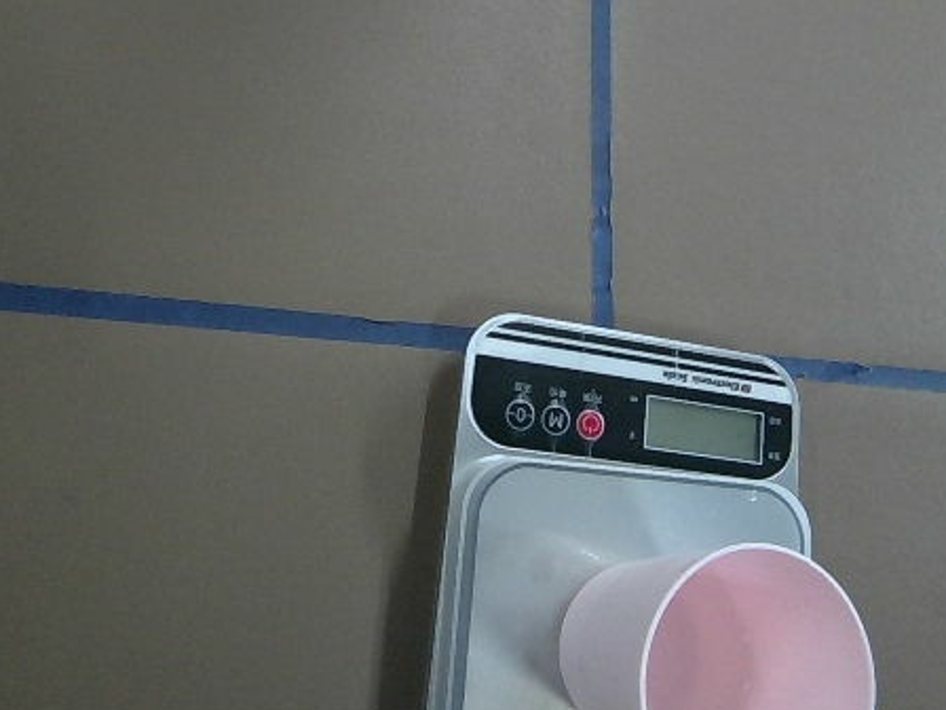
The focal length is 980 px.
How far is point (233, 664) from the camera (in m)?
0.340
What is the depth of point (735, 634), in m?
0.334
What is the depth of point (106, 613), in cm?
33.0
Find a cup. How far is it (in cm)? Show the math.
Location: (738, 645)
Endpoints: (560, 658), (871, 658)
Size in the image = 871 - 560 = 311 px
Actual size ≈ 9.9 cm
Distance from the camera = focal length * actual size / size in the image = 980 * 9.9 / 311 = 31.2 cm
